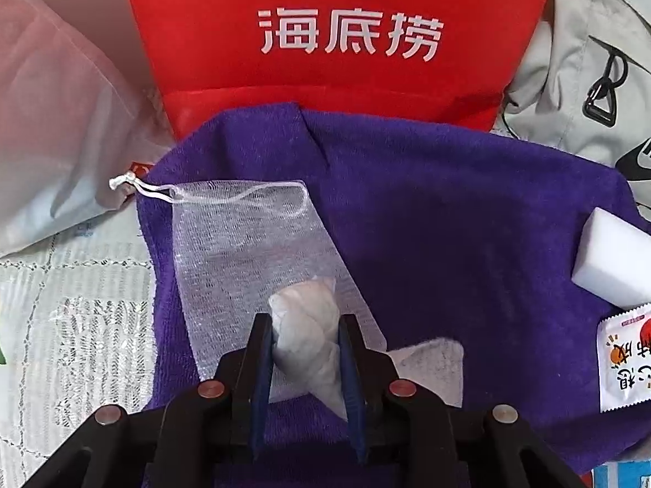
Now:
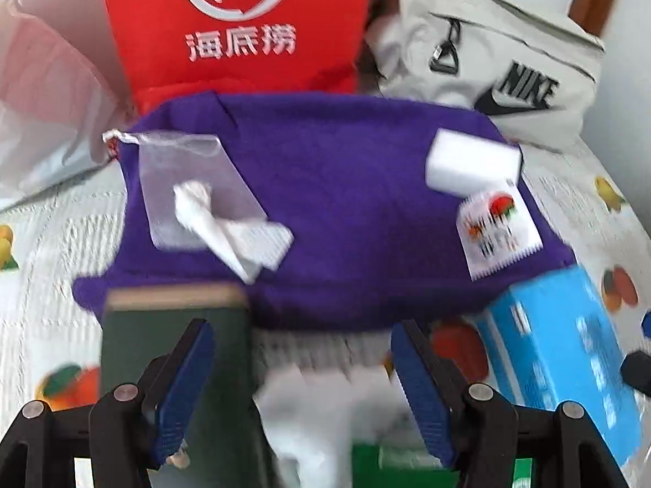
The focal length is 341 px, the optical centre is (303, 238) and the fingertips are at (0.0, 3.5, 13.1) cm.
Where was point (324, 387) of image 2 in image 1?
out of view
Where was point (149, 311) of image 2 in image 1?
out of view
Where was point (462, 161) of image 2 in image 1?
[622, 264]
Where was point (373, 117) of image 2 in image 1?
[511, 169]
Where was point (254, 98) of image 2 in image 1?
[358, 122]
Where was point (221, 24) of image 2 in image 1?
out of view
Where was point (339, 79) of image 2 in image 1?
[479, 109]
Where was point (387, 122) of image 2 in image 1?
[526, 178]
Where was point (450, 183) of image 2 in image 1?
[600, 287]
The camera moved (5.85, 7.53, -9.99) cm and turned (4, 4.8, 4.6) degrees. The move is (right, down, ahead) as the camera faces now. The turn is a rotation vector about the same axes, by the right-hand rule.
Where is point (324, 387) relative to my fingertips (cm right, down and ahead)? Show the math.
In image 1: out of view, so can't triangulate
Depth ≈ 14.7 cm
Right of the camera ≈ 1.0 cm
Down from the camera ≈ 6.9 cm
Offset = (right, down, depth) − fingertips = (1.0, 6.9, 14.7) − (0.0, 3.5, 13.1) = (1.0, 3.4, 1.6) cm
Between the fingers? no
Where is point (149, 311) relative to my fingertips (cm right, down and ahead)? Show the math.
In image 1: out of view, so can't triangulate
Depth ≈ 15.2 cm
Right of the camera ≈ -7.5 cm
Down from the camera ≈ 3.6 cm
Offset = (right, down, depth) − fingertips = (-7.5, 3.6, 15.2) − (0.0, 3.5, 13.1) = (-7.5, 0.1, 2.1) cm
Between the fingers? no
